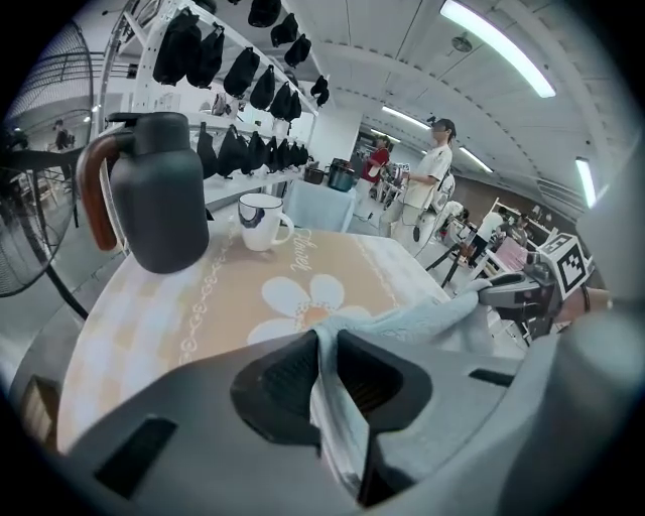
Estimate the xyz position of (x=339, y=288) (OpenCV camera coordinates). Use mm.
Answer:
(25, 60, 261)

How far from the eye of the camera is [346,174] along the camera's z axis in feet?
4.584

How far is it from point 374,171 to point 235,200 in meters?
2.523

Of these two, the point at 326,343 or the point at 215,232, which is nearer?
the point at 326,343

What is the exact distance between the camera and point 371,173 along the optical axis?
2740 mm

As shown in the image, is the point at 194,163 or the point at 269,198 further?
the point at 269,198

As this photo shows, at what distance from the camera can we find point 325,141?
445.2 centimetres

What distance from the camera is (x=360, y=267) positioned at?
0.327 m

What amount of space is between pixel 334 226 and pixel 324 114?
4935mm

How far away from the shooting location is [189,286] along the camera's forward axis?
17.4 centimetres

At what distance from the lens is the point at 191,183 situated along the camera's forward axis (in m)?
0.161

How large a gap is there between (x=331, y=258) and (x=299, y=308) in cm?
14.4

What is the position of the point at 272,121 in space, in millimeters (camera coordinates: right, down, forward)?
(-723, -1853, 1649)

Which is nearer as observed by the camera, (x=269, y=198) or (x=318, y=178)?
(x=269, y=198)

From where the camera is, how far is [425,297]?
0.975ft

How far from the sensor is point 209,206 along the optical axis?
133.4 cm

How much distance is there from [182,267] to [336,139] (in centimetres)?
580.2

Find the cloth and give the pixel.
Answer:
(328, 373)
